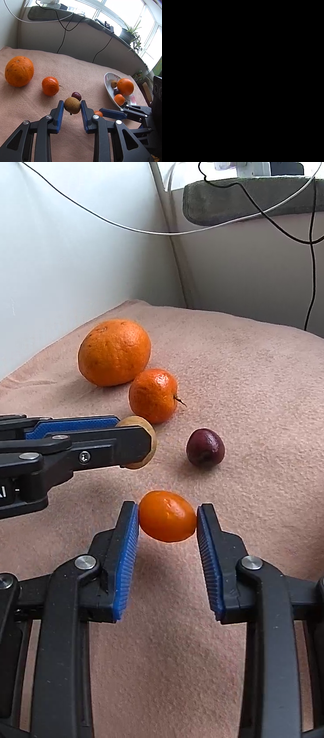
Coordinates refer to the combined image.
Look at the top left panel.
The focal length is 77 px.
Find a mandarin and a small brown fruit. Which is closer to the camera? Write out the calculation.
Mandarin: at (50, 86), depth ≈ 14.2 cm
Small brown fruit: at (72, 105), depth ≈ 11.3 cm
Compare the depths: 11.3 < 14.2
Closer: small brown fruit
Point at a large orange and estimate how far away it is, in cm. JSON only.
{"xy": [19, 71], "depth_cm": 11.9}
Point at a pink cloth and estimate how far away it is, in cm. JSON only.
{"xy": [80, 69], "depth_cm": 26.6}
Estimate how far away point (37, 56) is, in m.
0.235
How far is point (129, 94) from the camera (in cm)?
22.5
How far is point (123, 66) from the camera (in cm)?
58.9
